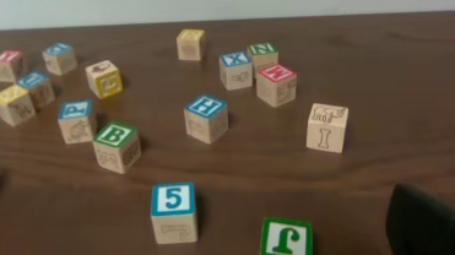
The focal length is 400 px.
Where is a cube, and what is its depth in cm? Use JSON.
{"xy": [326, 121], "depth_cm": 33.1}
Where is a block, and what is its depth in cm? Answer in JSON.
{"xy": [286, 237], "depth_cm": 24.2}
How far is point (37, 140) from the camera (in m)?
0.408
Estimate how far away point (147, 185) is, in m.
0.336
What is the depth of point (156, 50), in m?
0.546
